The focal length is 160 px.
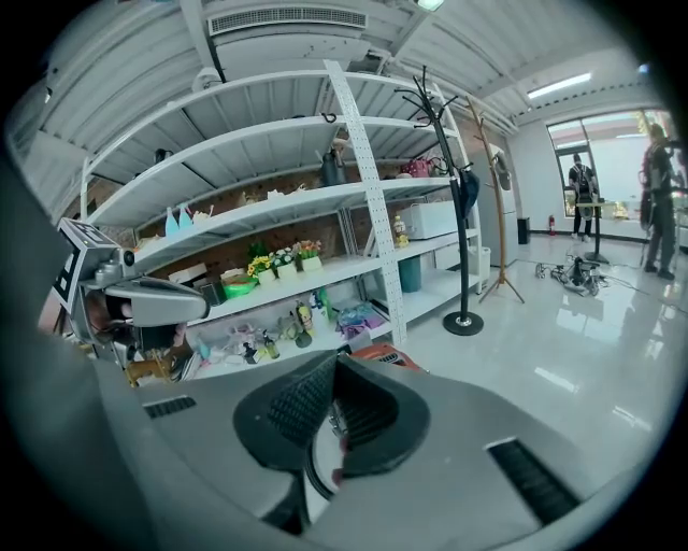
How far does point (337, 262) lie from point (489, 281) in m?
1.669

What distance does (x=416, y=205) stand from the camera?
105.8 centimetres

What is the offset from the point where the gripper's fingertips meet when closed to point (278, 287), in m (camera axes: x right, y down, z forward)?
(-0.315, 0.017, 0.705)

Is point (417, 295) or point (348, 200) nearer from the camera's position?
point (348, 200)

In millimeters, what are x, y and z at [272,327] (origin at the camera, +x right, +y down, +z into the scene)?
(-612, 478, 1353)

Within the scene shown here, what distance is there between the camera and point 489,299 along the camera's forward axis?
1.120m

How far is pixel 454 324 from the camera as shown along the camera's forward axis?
1001 millimetres

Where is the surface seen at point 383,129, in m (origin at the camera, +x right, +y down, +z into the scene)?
(0.292, -0.995, 0.875)

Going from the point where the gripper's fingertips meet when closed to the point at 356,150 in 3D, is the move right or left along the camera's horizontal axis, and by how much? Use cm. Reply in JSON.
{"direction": "right", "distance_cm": 9.1}

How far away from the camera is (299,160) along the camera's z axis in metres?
1.078

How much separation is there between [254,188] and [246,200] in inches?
16.85

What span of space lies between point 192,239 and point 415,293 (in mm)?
1621

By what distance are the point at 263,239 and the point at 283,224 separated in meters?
0.223

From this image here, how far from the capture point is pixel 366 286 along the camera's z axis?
1538 millimetres

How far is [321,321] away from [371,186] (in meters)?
0.857

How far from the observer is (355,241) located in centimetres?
143.4

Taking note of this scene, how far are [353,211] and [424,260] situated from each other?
0.995 m

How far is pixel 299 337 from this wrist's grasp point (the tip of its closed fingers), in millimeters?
1011

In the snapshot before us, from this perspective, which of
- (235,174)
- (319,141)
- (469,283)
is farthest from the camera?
(469,283)

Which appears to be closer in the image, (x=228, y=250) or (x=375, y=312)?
(x=375, y=312)

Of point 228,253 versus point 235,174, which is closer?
point 235,174

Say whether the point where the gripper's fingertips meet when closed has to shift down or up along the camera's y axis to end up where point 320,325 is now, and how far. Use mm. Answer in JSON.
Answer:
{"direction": "down", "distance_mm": 282}

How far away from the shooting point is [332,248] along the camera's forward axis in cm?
148.0

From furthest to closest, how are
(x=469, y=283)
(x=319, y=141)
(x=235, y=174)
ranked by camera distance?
(x=469, y=283)
(x=235, y=174)
(x=319, y=141)

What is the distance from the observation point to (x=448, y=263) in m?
1.873

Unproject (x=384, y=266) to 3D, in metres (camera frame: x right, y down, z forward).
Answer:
(0.248, -0.046, 0.902)

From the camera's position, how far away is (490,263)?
166.7 cm
